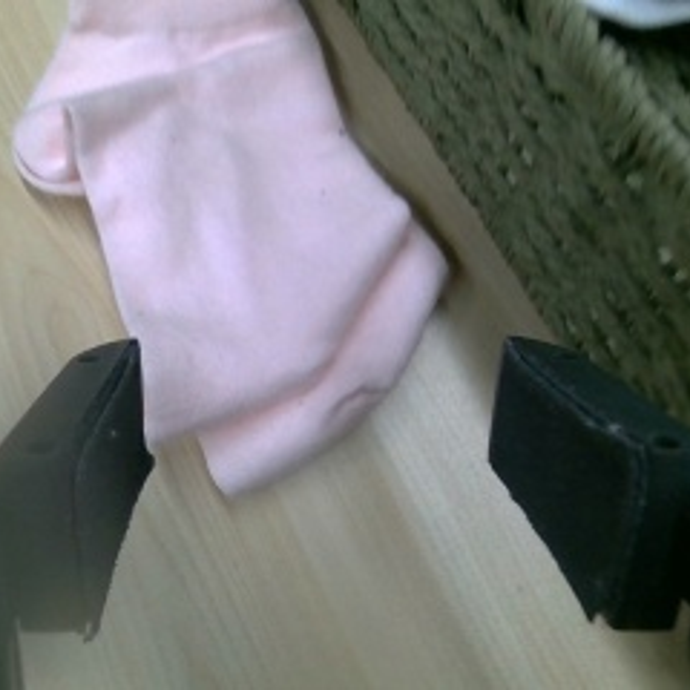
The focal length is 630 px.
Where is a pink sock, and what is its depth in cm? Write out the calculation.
Position in the image: (182, 122)
Endpoints: (110, 265), (354, 149)
Apparent size = sqrt((354 - 110)^2 + (265 - 149)^2) = 270 px
Actual size: about 7.8 cm
Distance = focal length * actual size / apparent size = 630 * 7.8 / 270 = 18.2 cm
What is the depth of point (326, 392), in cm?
16.0
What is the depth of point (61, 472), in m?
0.069
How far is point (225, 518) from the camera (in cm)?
17.0
